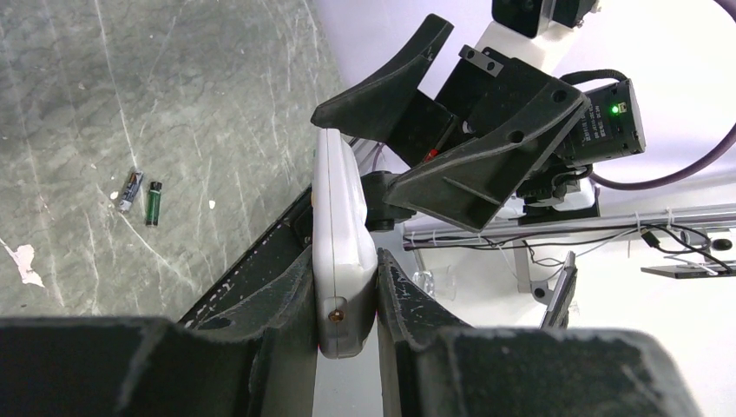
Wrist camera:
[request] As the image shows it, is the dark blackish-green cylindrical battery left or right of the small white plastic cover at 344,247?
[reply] Left
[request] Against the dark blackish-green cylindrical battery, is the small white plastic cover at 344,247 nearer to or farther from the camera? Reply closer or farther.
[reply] Closer
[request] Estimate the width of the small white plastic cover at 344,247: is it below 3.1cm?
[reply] Yes
